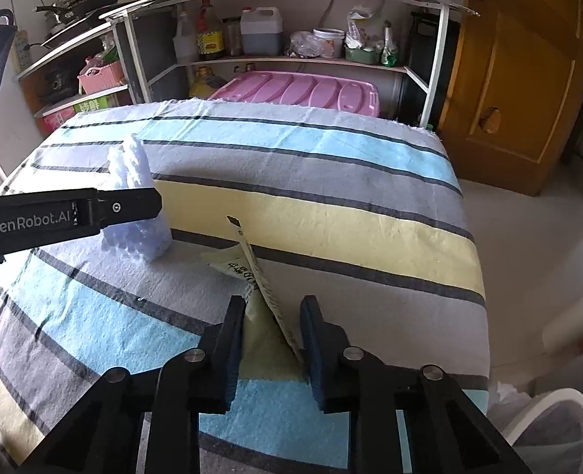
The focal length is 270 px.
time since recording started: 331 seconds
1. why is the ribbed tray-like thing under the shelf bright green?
it's pink, not green
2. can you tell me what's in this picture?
black gripper fingers are around a thin, pale floppy piece above a striped surface, with a cluttered shelf and a wooden door in the background.
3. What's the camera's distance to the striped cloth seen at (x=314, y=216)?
about 16.8 cm
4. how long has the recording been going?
331 seconds
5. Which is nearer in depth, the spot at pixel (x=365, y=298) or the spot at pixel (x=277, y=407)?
the spot at pixel (x=277, y=407)
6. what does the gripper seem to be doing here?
picking up a thin, floppy item
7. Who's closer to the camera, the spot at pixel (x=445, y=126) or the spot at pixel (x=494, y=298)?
the spot at pixel (x=494, y=298)
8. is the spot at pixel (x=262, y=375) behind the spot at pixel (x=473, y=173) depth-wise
no
